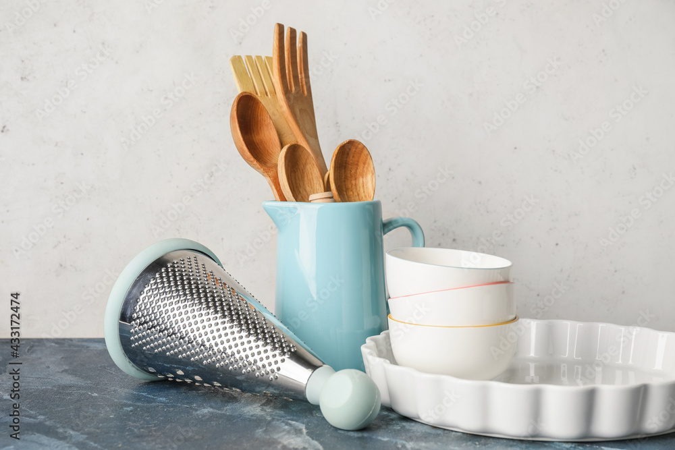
Q1. Figure out the depth difference between the point at (534, 117) and the closer white ceramic bowl at (453, 348)
A1. 31.6cm.

Q2. camera to the blue ceramic pitcher distance pls
A2. 73.7cm.

Q3. Tell me the distance between the camera and the wooden fork at (295, 90).
A3. 79.7cm.

Q4. Where along the depth axis is the bowl with pink rim at (457, 306), counting from the camera?
A4. 64.2cm.

Q5. Depth estimate for the point at (522, 266), please.
A5. 97.2cm.

